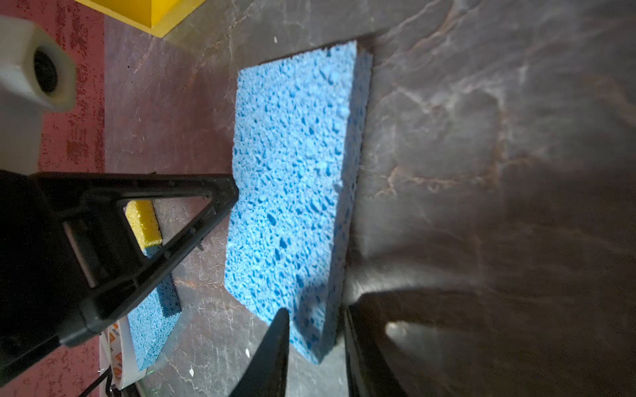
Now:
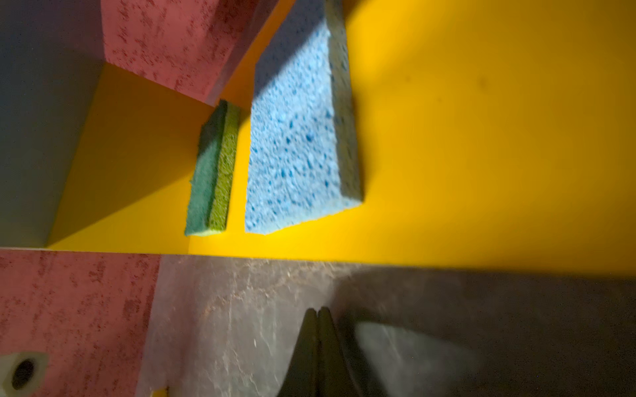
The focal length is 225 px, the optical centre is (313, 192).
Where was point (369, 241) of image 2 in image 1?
out of view
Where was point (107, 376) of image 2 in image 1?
hidden
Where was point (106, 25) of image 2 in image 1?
out of view
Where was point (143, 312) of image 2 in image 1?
[94, 157]
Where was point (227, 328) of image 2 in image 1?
[227, 65]
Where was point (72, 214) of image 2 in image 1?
out of view
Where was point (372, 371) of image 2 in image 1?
out of view
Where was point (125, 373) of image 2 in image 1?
hidden
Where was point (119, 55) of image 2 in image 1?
out of view
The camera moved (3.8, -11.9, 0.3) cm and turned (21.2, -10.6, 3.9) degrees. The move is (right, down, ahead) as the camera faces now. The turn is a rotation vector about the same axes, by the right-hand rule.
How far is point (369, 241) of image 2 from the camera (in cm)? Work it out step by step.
Same point in image 1: out of view, so can't triangulate
Depth ≈ 7.7 cm
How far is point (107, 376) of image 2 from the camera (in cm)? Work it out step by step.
Same point in image 1: hidden, so can't triangulate
Depth ≈ 47.8 cm
